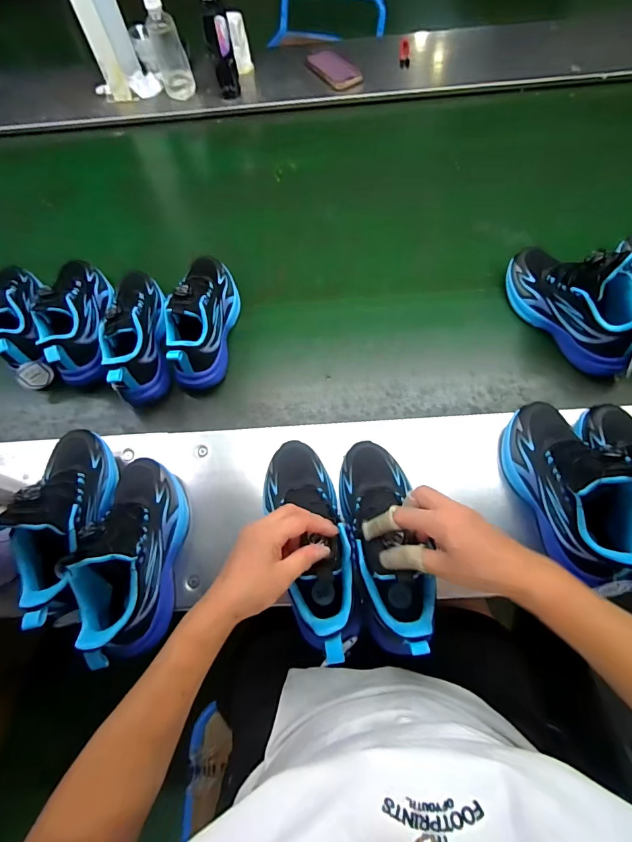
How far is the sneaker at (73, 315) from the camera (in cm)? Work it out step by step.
Edges: (81, 260), (65, 383)
Actual size across the view ≈ 19.4 cm
Apparent size = sqrt((81 - 65)^2 + (383 - 260)^2) = 124 px
Focal length ≈ 410 px
Depth = focal length * actual size / apparent size = 410 * 19.4 / 124 = 64.1 cm
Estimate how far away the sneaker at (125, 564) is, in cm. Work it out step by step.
Edges: (140, 457), (101, 669)
Actual size across the view ≈ 24.5 cm
Apparent size = sqrt((140 - 101)^2 + (669 - 457)^2) = 216 px
Depth = focal length * actual size / apparent size = 410 * 24.5 / 216 = 46.5 cm
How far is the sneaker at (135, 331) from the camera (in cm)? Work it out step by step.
Edges: (130, 272), (140, 407)
Actual size across the view ≈ 21.2 cm
Apparent size = sqrt((140 - 130)^2 + (407 - 272)^2) = 135 px
Depth = focal length * actual size / apparent size = 410 * 21.2 / 135 = 64.4 cm
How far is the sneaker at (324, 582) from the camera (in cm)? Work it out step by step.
Edges: (285, 443), (344, 661)
Actual size across the view ≈ 25.8 cm
Apparent size = sqrt((344 - 285)^2 + (661 - 443)^2) = 226 px
Depth = focal length * actual size / apparent size = 410 * 25.8 / 226 = 46.8 cm
